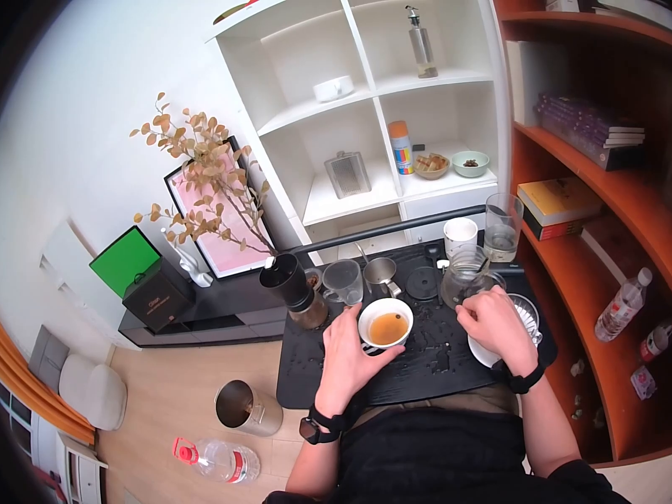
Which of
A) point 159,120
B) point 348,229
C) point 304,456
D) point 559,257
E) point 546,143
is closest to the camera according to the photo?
point 304,456

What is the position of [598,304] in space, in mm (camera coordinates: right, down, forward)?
(675, 134, 394)

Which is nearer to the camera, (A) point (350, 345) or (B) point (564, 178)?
(A) point (350, 345)

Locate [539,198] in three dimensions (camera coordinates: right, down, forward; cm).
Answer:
(60.4, -17.2, 58.8)

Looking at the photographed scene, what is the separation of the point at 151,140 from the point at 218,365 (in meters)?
1.405

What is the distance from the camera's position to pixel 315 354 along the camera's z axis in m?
0.544

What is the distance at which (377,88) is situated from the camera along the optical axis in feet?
1.934

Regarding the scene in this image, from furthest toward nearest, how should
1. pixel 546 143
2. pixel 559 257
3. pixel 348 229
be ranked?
1. pixel 348 229
2. pixel 559 257
3. pixel 546 143

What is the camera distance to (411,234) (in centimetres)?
91.3

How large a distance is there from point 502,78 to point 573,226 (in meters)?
0.494

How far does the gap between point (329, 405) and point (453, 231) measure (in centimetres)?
44.6

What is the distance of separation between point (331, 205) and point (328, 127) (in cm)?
49.7

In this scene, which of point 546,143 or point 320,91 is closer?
point 546,143

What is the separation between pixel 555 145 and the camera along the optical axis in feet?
1.315

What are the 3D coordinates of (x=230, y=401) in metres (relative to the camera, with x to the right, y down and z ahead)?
(-0.529, 0.697, 1.009)

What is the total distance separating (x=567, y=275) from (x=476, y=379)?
0.436 metres

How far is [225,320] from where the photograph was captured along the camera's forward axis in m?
1.449

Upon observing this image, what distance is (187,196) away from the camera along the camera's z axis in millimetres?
1167

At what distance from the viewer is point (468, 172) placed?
77.9cm

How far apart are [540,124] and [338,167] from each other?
2.122 feet

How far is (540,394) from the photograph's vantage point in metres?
0.243

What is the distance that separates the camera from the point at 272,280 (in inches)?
20.44

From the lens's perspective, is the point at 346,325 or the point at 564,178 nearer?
the point at 346,325
